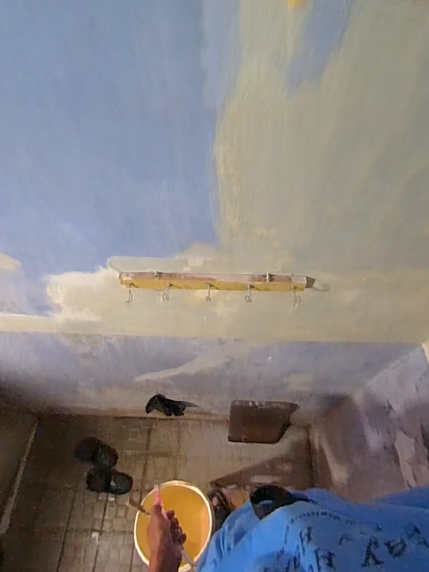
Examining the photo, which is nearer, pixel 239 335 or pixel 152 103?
pixel 152 103

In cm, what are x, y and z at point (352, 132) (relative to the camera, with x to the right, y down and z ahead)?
(17.3, -19.3, 39.9)

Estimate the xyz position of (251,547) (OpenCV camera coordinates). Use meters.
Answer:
(0.048, 0.340, 0.411)

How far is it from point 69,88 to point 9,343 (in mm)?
1036

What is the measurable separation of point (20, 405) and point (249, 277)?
1679 millimetres

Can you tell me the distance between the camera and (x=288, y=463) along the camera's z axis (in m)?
2.001

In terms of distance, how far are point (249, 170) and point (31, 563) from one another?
2.458m

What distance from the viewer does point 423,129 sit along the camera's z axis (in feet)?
1.282

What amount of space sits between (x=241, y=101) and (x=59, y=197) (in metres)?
0.316

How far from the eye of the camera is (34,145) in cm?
43.5

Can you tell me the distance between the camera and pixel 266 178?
453 mm

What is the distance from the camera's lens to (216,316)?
85.2cm

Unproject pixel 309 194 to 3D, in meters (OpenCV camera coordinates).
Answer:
(0.142, -0.137, 0.474)

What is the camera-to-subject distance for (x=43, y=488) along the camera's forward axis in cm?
194.8

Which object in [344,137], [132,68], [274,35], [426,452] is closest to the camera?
[274,35]

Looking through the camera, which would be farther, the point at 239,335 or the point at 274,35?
the point at 239,335

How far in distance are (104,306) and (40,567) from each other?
196.9 centimetres

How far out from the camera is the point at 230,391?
1409mm

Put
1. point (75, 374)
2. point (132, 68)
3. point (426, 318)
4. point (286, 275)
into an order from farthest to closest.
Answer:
point (75, 374), point (426, 318), point (286, 275), point (132, 68)

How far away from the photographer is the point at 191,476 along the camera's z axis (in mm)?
1990

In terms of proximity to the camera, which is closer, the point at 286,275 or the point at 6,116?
the point at 6,116

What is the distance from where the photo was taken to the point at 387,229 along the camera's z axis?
54.4cm

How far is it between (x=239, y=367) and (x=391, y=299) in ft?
1.972
